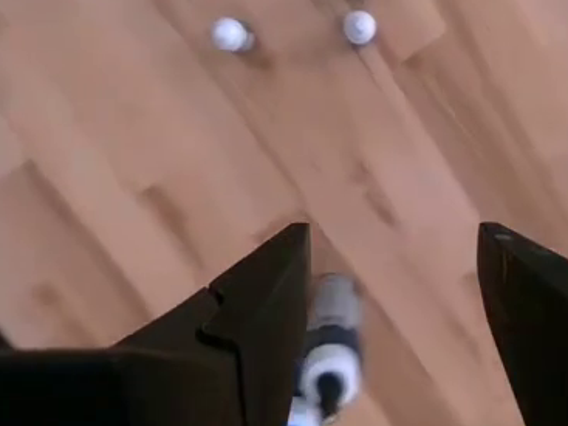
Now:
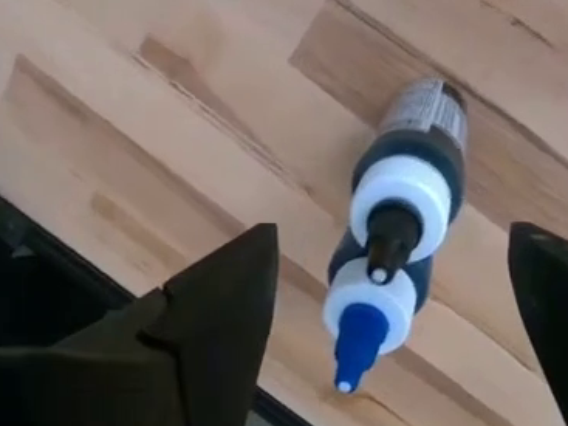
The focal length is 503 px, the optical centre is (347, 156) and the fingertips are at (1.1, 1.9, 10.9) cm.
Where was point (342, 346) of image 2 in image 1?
out of view
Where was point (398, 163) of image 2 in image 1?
[330, 348]
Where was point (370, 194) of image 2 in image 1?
[315, 369]
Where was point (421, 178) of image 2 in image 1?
[343, 357]
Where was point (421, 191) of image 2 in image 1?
[343, 365]
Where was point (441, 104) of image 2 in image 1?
[353, 304]
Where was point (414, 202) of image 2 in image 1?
[340, 372]
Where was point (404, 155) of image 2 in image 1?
[333, 344]
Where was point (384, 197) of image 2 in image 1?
[323, 371]
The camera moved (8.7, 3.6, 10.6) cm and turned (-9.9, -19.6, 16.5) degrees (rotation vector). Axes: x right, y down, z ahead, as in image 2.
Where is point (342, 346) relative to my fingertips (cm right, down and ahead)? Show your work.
Same point in image 1: out of view, so can't triangulate
Estimated depth ≈ 13.9 cm
Right of the camera = (x - centre x) × depth / focal length = (342 - 347) × 13.9 / 503 = -0.1 cm
Down from the camera = (y - centre y) × depth / focal length = (346 - 156) × 13.9 / 503 = 5.3 cm
Offset = (right, down, depth) - fingertips = (-0.1, 5.3, 13.9) - (1.1, 1.9, 10.9) = (-1.2, 3.4, 3.0) cm
Between the fingers? no
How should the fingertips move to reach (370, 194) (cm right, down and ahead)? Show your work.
Same point in image 1: (315, 369)
Lens distortion: small
With the camera's turn undone = (315, 369) rotated by (9.9, 19.6, -16.5) degrees = (537, 257)
Shift in x = 537 - 370 = 167 px
Pixels from centre = 537 - 347 = 190 px
Depth = (focal length × move right - pixels from centre × move ahead) / shift = (503 × 8.7 - 190 × 10.6) / 167 = (4376.1 - 2014) / 167 = 2362.1 / 167 = 14.1 cm
Right of the camera = (x - centre x) × depth / focal length = (370 - 347) × 14.1 / 503 = 0.6 cm
Down from the camera = (y - centre y) × depth / focal length = (194 - 156) × 14.1 / 503 = 1.1 cm
Offset = (right, down, depth) - fingertips = (0.6, 1.1, 14.1) - (1.1, 1.9, 10.9) = (-0.5, -0.8, 3.2) cm
Between the fingers? no
